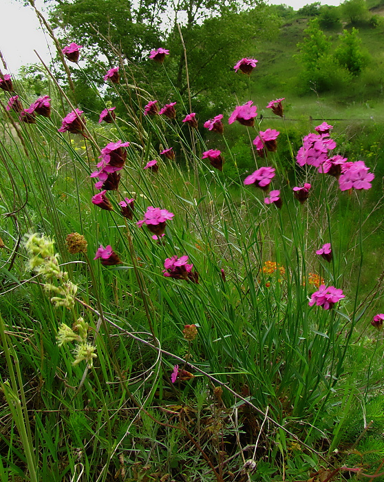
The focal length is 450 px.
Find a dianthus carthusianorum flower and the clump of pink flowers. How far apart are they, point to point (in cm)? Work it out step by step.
Dianthus carthusianorum flower: pixel (155, 219), depth ≈ 37.0 cm
Clump of pink flowers: pixel (111, 165), depth ≈ 38.6 cm
Gap across the image ≈ 6.2 cm
Depth gap = 38.6 − 37.0 = 1.6 cm
Total distance = √(gap across the image² + depth gap²) = √(6.2² + 1.6²) = 6.4 cm
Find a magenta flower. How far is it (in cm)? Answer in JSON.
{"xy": [315, 149], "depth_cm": 40.1}
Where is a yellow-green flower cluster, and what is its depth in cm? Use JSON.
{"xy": [50, 269], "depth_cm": 25.3}
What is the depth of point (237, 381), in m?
0.468
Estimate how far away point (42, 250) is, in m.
0.249
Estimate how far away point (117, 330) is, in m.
0.469
